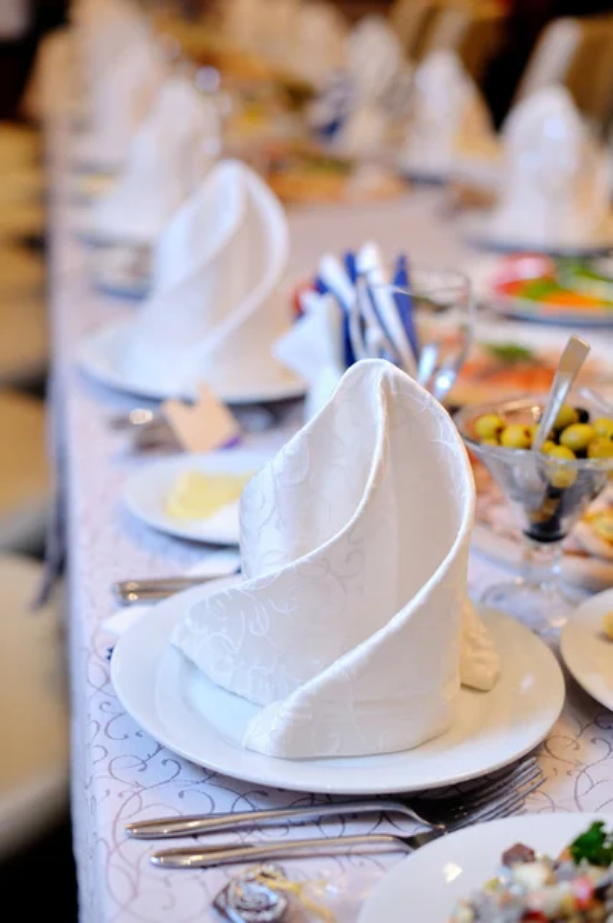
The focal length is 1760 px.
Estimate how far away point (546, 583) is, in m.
1.066
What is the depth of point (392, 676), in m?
0.844
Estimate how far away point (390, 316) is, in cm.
123.6
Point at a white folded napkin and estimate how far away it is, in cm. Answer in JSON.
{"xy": [351, 579], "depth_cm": 85.9}
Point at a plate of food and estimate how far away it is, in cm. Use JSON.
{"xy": [194, 494], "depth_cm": 118.0}
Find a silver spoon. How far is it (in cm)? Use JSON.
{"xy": [561, 386], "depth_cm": 100.3}
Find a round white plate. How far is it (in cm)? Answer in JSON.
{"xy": [412, 769], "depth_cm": 83.3}
